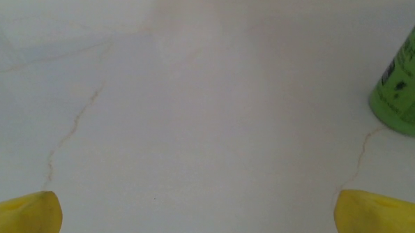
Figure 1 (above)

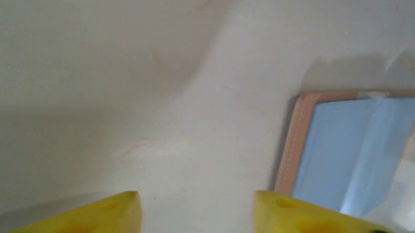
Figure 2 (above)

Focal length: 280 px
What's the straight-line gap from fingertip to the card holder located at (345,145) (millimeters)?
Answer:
120 millimeters
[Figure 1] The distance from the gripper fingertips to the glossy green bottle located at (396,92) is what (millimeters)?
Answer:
155 millimeters
